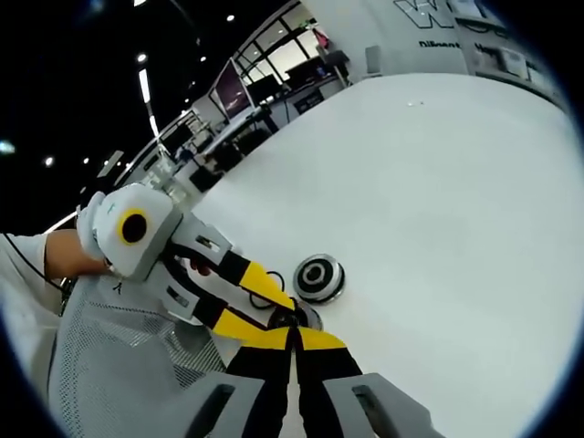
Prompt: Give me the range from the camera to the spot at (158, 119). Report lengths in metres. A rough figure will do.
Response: 3.27 m

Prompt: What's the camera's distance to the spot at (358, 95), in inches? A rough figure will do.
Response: 22 in

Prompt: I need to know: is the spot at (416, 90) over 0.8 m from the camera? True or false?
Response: false

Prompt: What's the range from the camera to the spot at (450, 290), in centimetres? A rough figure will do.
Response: 10 cm

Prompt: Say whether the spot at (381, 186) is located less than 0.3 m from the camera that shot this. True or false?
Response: true

